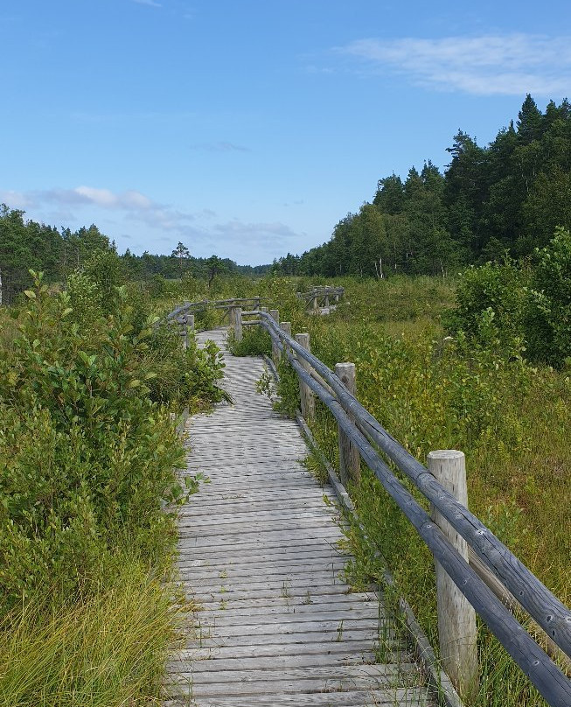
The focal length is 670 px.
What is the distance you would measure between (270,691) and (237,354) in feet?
42.7

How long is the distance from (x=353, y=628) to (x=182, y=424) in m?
5.46

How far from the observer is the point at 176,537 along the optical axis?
4.98 metres

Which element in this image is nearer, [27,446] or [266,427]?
[27,446]

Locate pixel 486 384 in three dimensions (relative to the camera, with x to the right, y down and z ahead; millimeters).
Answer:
(2372, 366, 7930)

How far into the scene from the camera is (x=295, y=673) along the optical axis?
346 centimetres

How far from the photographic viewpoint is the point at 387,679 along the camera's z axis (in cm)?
332

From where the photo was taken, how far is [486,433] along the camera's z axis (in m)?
7.12

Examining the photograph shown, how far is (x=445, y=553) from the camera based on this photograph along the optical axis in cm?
298

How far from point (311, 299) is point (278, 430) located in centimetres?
2493

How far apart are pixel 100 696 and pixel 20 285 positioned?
81729 millimetres

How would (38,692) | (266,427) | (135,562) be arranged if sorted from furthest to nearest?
1. (266,427)
2. (135,562)
3. (38,692)

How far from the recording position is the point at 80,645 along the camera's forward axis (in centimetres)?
329

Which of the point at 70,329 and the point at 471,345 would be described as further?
the point at 471,345

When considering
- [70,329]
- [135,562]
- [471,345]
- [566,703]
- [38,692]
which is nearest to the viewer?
[566,703]

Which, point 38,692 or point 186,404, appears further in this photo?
point 186,404

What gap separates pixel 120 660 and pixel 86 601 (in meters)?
0.87

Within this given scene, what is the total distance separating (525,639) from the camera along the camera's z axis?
2.32 meters

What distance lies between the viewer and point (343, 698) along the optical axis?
3193 mm

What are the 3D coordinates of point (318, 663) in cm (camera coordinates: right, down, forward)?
(17, 163, 353)

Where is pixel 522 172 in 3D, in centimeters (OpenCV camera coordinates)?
(2251, -1715, 6388)

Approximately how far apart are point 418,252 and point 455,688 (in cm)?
7644

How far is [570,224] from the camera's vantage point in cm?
4494
